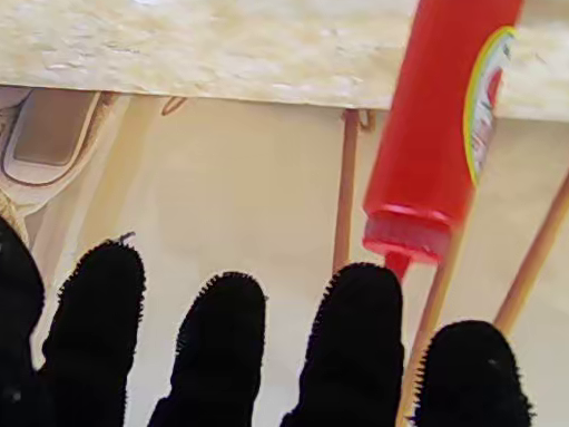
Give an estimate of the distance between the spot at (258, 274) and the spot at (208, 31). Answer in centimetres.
around 21.2 centimetres
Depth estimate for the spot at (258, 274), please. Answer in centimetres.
around 54.7 centimetres
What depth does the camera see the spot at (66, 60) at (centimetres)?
around 55.0 centimetres
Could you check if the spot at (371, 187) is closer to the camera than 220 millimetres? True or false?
false
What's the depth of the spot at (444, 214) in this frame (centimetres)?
around 31.5 centimetres
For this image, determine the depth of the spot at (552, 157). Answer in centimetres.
around 51.8 centimetres
